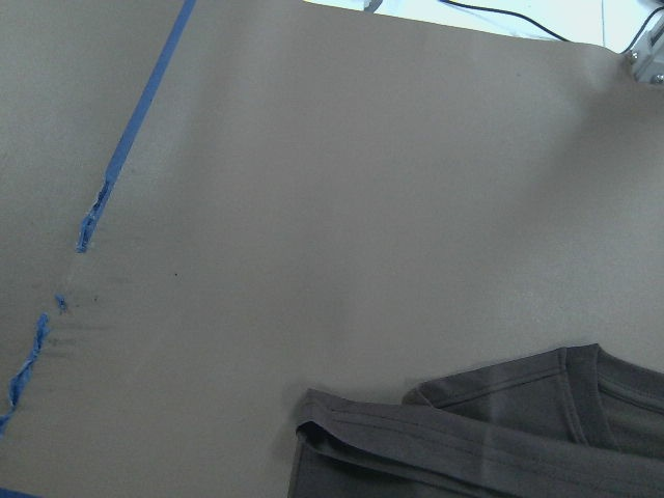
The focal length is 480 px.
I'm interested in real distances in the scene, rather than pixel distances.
d(the spot at pixel 585,99, the spot at pixel 434,219): 6.6 inches
camera depth of the spot at pixel 582,465: 10.7 inches
3D dist the spot at pixel 308,285 to the spot at pixel 582,465: 7.5 inches
depth of the spot at pixel 308,285: 12.3 inches
